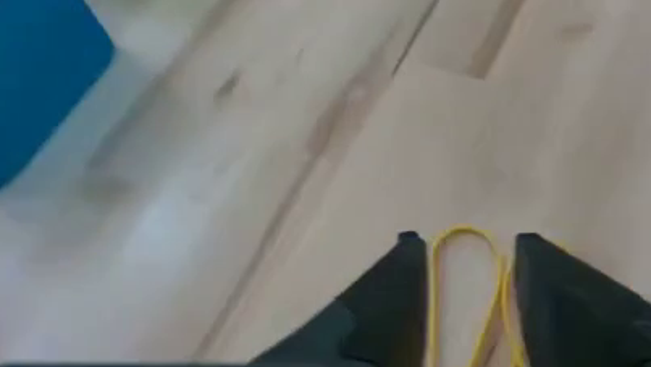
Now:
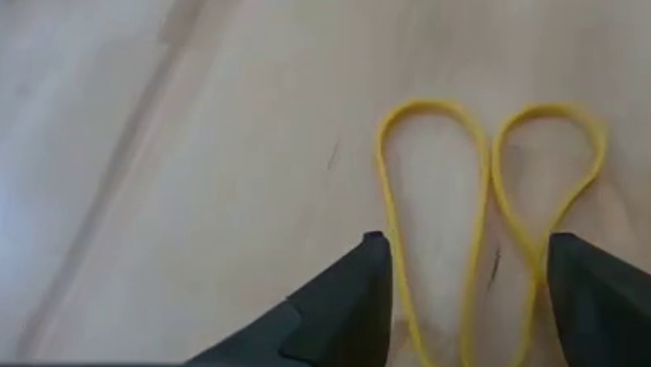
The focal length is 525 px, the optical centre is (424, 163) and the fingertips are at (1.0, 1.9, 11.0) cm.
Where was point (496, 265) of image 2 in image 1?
[492, 351]
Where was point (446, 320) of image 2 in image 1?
out of view
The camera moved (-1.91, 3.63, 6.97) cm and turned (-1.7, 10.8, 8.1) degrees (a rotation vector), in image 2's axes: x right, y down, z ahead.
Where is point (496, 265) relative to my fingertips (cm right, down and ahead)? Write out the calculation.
Match in image 1: (492, 351)
Lens distortion: small
Corrected for the turn = (492, 351) rotated by (1.7, -10.8, -8.1) degrees = (417, 327)
Disparity in x = 417 - 496 = -79 px
Pixels from centre = 417 - 424 = -7 px
Depth = (focal length * move right - pixels from centre * move ahead) / disparity = (525 * (-1.91) - (-7) * 6.97) / (-79) = (-1002.75 - (-48.79)) / (-79) = -953.96 / (-79) = 12.1 cm
Right of the camera = (x - centre x) * depth / focal length = (496 - 424) * 12.1 / 525 = 1.7 cm
Down from the camera = (y - centre y) * depth / focal length = (265 - 163) * 12.1 / 525 = 2.4 cm
Offset = (right, down, depth) - fingertips = (1.7, 2.4, 12.1) - (1.0, 1.9, 11.0) = (0.7, 0.5, 1.1) cm
Would closing now pinch that exact spot? maybe
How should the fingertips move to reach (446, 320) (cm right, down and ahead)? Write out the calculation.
Match in image 1: out of view, so can't triangulate
Depth by eye: about 11.9 cm
Right of the camera = (x - centre x) * depth / focal length = (446 - 424) * 11.9 / 525 = 0.5 cm
Down from the camera = (y - centre y) * depth / focal length = (320 - 163) * 11.9 / 525 = 3.6 cm
Offset = (right, down, depth) - fingertips = (0.5, 3.6, 11.9) - (1.0, 1.9, 11.0) = (-0.5, 1.7, 0.9) cm
Would closing now pinch that exact spot? no
